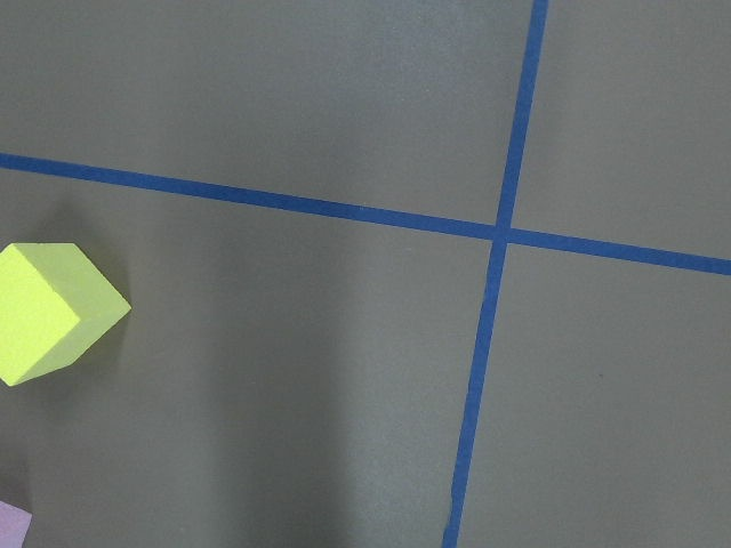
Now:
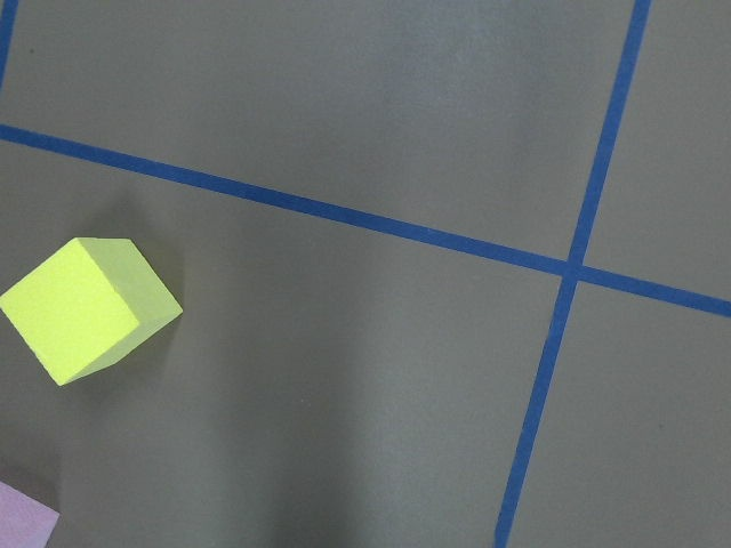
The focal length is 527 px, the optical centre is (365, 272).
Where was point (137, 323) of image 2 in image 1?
[78, 320]
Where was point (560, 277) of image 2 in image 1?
[490, 242]
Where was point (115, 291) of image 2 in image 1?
[54, 291]
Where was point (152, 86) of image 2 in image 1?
[81, 92]
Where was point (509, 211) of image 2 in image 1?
[436, 183]
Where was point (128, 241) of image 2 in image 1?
[72, 245]
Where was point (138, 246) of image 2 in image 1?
[83, 248]
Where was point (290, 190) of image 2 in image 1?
[223, 181]
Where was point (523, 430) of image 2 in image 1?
[469, 393]
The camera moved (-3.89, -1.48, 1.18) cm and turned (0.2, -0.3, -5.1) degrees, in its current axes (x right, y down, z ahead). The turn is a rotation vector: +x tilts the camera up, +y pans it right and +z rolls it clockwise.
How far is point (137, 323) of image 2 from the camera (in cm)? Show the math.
Match in image 1: (78, 320)
Lens distortion: small
Corrected for the turn = (78, 320) rotated by (-0.2, 0.3, 5.1) degrees = (78, 296)
Disparity in x = 78 - 137 = -59 px
Pixels from centre = 78 - 365 = -287 px
Depth = (focal length * move right - pixels from centre * move ahead) / disparity = (527 * (-3.89) - (-287) * 1.18) / (-59) = (-2050.03 - (-338.66)) / (-59) = -1711.37 / (-59) = 29.0 cm
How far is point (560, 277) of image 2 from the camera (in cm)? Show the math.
Match in image 1: (490, 242)
Lens distortion: small
Corrected for the turn = (490, 242) rotated by (-0.2, 0.3, 5.1) degrees = (495, 255)
Disparity in x = 495 - 560 = -65 px
Pixels from centre = 495 - 365 = 130 px
Depth = (focal length * move right - pixels from centre * move ahead) / disparity = (527 * (-3.89) - 130 * 1.18) / (-65) = (-2050.03 - 153.4) / (-65) = -2203.43 / (-65) = 33.9 cm
